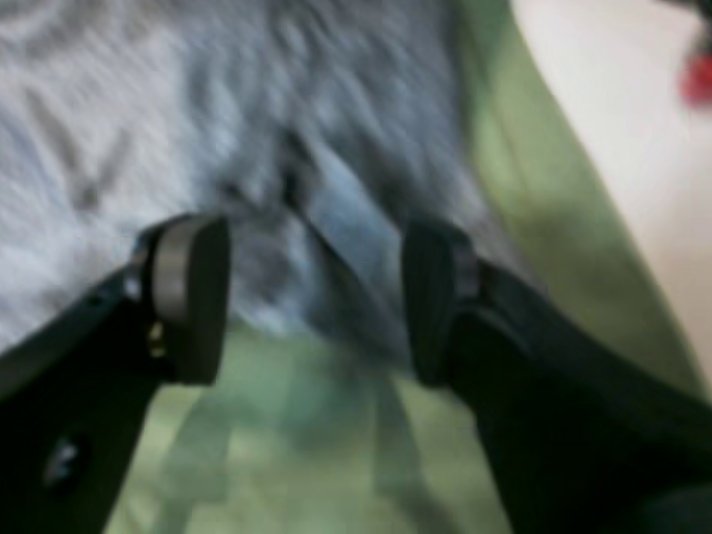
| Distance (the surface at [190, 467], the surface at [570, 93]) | 21.9 centimeters |
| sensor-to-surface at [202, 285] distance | 8.7 centimeters |
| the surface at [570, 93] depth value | 19.2 centimeters |
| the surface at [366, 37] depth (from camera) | 20.0 centimeters |
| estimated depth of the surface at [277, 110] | 18.6 centimeters |
